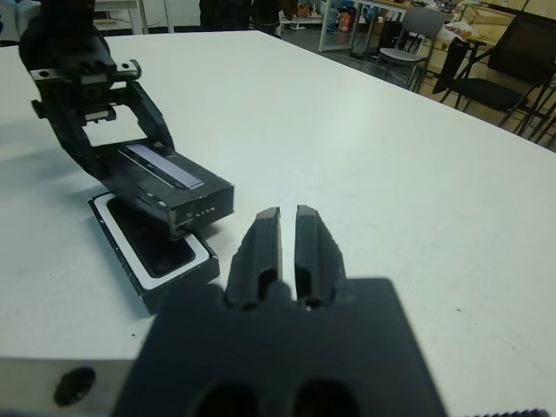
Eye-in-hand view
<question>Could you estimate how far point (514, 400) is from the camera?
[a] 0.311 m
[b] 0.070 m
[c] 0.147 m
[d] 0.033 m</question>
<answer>c</answer>
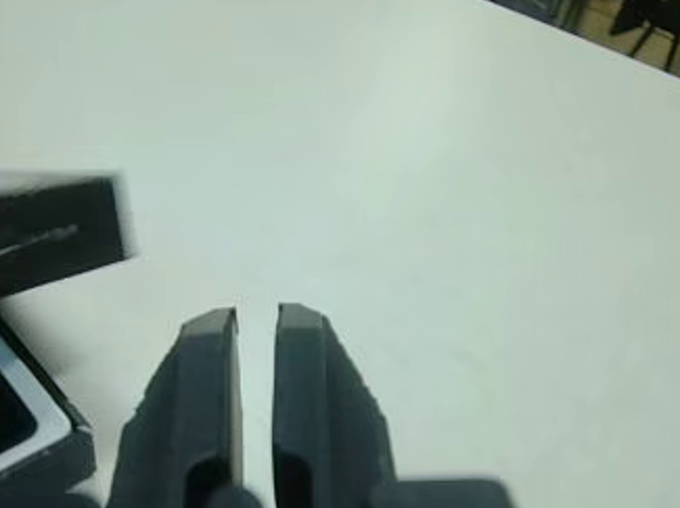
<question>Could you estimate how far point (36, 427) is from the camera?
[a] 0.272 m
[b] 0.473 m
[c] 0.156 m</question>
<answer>c</answer>
